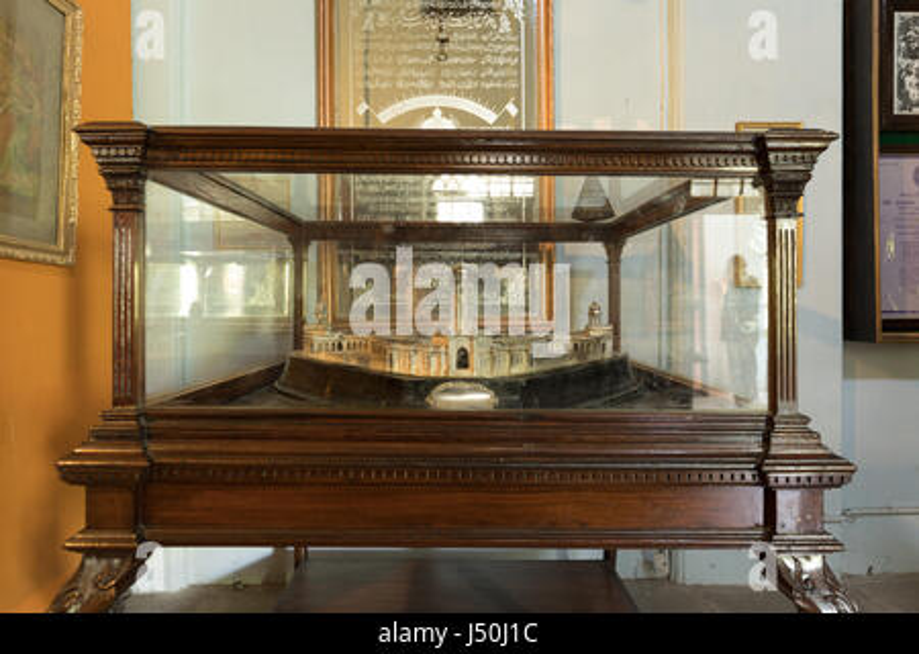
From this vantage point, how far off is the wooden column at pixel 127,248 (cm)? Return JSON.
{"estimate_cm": 132.3}
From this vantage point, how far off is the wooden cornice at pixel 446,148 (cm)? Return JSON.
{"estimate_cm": 135.1}
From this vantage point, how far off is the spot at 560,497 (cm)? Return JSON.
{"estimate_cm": 135.3}
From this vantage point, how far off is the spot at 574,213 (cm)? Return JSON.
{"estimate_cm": 149.9}
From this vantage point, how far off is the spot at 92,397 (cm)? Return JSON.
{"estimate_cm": 197.6}
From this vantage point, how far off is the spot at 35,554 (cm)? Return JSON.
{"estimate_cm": 177.5}
